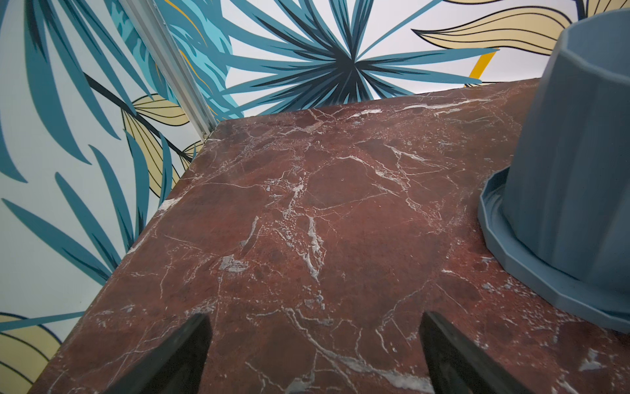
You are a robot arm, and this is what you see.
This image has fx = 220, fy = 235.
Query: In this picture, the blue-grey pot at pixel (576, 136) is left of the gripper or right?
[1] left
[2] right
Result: 2
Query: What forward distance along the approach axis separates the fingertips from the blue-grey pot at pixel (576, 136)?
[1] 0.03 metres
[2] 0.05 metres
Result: 2
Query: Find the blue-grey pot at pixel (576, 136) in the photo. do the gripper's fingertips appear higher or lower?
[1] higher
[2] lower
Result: 2
